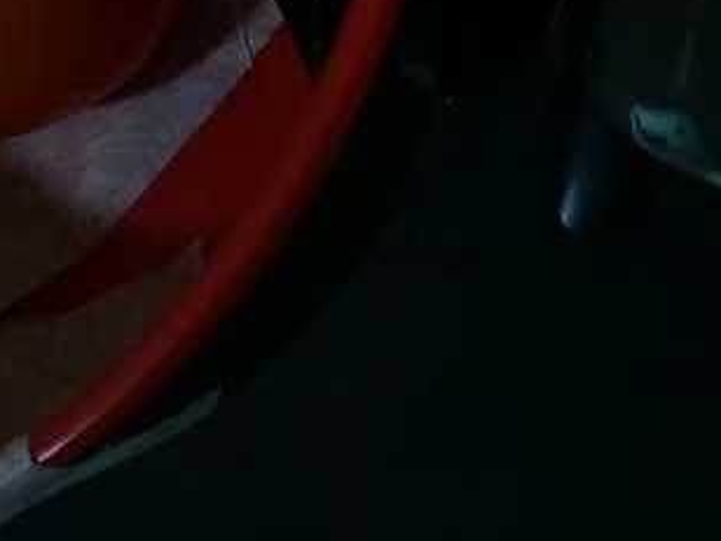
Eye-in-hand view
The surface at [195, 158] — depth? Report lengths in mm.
119 mm.
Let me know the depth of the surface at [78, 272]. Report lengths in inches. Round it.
5 in from the camera.
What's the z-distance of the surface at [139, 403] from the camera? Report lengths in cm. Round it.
I'd say 7 cm.
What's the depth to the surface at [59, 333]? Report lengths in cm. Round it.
Roughly 11 cm from the viewpoint.
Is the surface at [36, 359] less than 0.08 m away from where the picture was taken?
no
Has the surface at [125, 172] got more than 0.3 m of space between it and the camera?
no
